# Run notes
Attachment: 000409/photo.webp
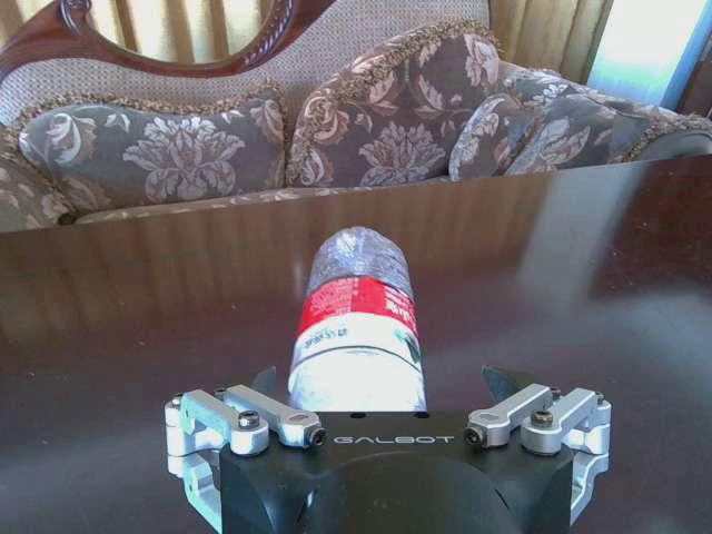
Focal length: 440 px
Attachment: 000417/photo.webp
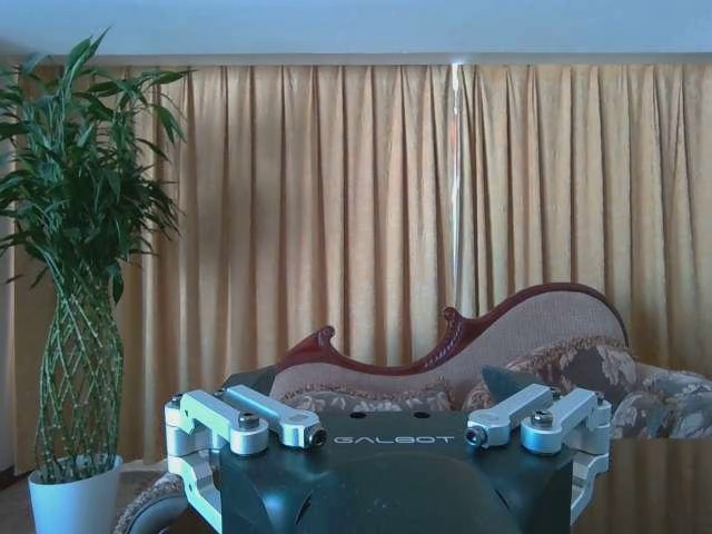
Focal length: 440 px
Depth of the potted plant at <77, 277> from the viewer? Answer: 1.79 meters
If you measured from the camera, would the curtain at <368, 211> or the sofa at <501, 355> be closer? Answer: The sofa
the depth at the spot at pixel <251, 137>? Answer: 2.53 meters
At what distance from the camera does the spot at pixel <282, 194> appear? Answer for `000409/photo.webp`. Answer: 1.31 meters
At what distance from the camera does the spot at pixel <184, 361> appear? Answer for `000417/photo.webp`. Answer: 2.48 meters
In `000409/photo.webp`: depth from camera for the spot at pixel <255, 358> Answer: 0.27 meters
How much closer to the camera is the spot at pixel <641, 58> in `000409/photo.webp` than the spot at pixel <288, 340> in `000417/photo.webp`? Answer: 0.68 meters
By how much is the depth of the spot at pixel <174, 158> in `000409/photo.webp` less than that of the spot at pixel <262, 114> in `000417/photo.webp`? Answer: 1.32 meters
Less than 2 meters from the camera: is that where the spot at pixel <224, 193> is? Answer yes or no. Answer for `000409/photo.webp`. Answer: Yes
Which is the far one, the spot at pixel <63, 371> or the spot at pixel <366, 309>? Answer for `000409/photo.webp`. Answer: The spot at pixel <63, 371>
